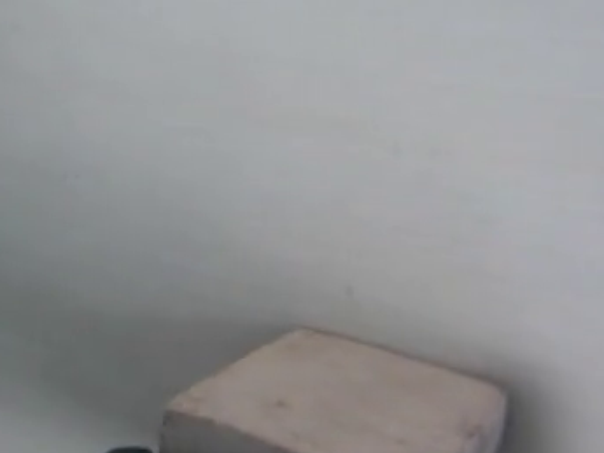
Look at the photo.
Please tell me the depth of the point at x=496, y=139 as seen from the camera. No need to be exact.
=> About 13cm
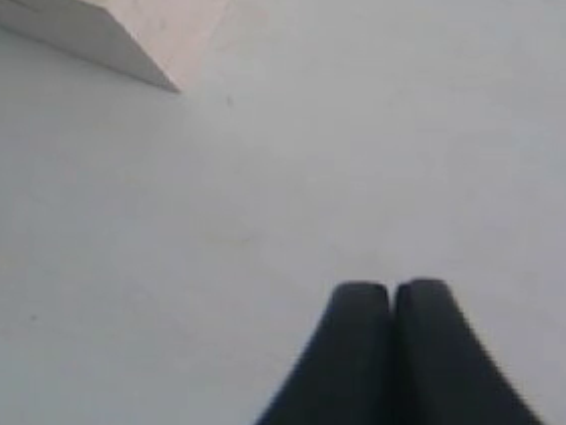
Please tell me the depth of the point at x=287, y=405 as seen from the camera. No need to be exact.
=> About 9cm
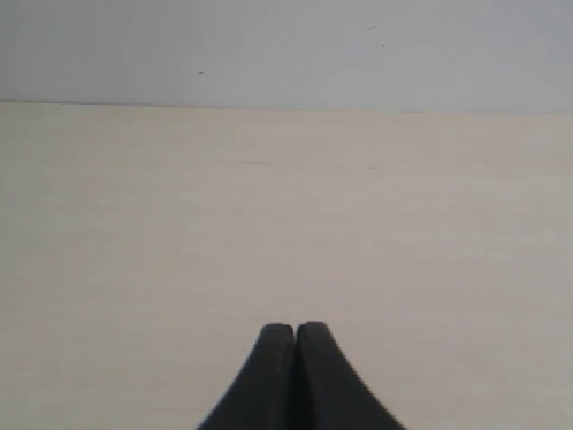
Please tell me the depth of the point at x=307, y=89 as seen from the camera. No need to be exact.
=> About 67cm
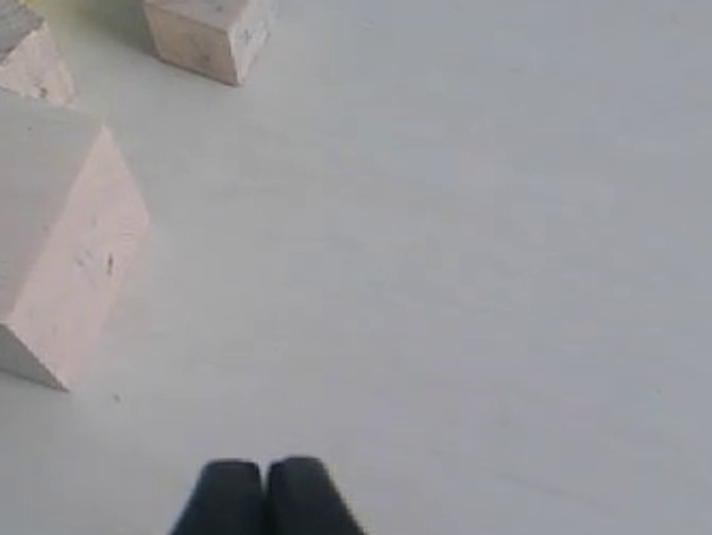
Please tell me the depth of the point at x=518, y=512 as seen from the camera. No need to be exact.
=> About 38cm
